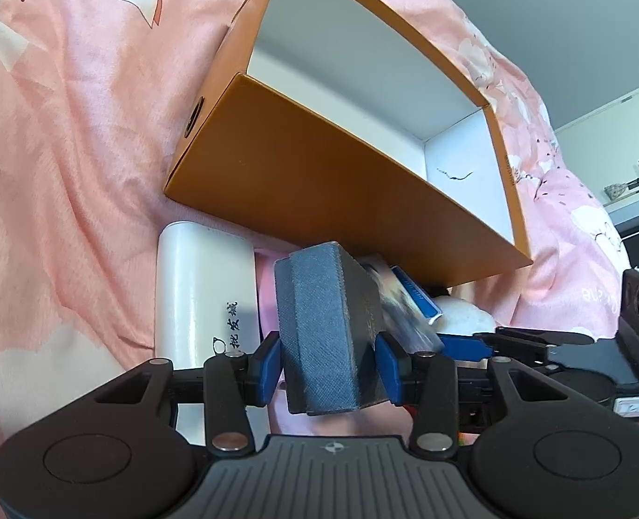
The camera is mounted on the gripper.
pink bed cover position in the image:
(62, 133)
distance from camera to the gray box seen at (321, 324) (metres):
0.138
depth of the spot at (327, 360) (metres):
0.132
more remote of the spot at (481, 384) and the spot at (261, 236):
spot at (261, 236)
